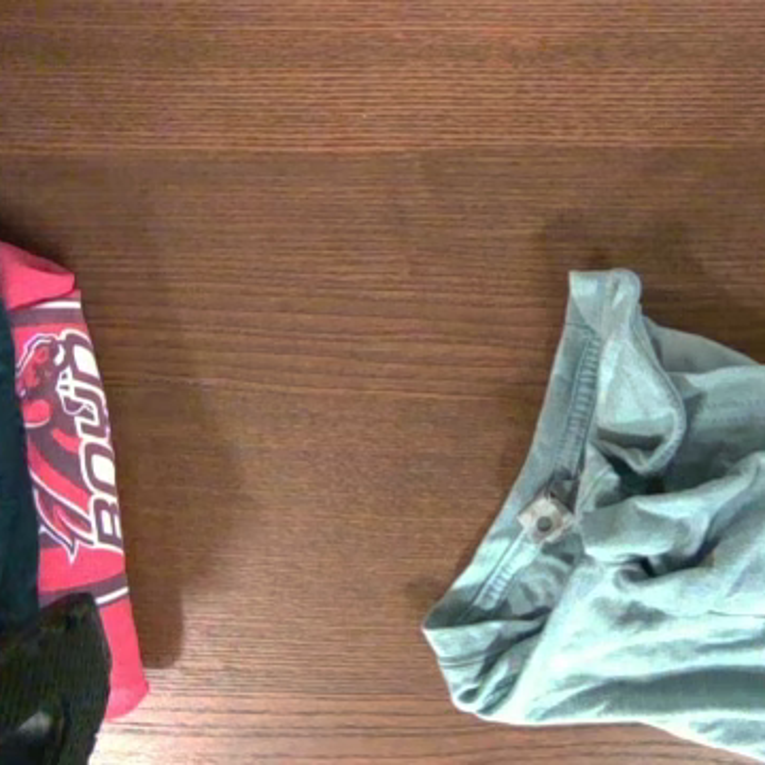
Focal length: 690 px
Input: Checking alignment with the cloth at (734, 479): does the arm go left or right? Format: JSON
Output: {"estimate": "right"}
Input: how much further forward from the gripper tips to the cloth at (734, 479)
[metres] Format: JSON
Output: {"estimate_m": 0.14}
